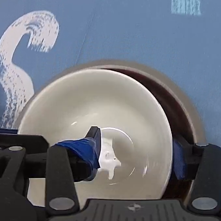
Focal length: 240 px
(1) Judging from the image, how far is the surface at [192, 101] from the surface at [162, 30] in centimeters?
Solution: About 9 centimetres, straight-line.
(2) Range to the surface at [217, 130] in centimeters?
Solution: Depth: 19 centimetres.
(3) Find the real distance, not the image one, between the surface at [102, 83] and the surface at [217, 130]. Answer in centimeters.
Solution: It's about 11 centimetres.
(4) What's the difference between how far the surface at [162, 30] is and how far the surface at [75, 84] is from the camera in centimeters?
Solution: Around 9 centimetres, I think.
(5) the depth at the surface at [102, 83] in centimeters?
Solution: Maybe 15 centimetres.
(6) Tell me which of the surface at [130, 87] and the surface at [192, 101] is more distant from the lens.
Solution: The surface at [192, 101] is the more distant one.
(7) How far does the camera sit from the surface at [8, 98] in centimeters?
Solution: Looks like 27 centimetres.
